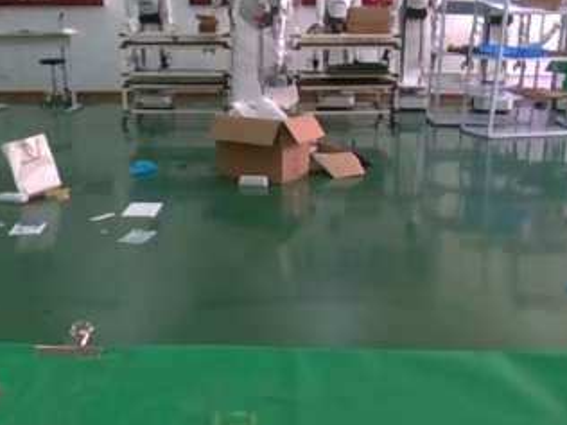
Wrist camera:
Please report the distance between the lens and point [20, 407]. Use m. Maybe 0.65m.
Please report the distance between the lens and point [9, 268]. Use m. Maybe 3.28m.
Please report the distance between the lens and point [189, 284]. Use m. Maybe 3.18m.
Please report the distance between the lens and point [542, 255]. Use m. Maybe 3.55m.
